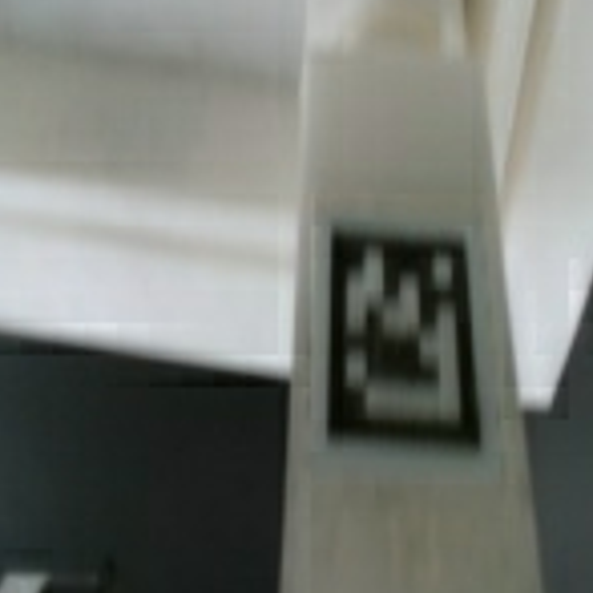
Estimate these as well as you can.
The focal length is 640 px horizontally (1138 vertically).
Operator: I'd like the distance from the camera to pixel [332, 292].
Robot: 0.090 meters
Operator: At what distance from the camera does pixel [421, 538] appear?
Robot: 0.077 meters
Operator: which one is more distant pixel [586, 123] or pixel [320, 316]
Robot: pixel [586, 123]
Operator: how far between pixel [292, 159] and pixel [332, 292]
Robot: 0.063 meters
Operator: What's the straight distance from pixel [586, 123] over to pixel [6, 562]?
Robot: 0.257 meters
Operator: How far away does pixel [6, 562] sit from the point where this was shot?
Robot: 0.285 meters
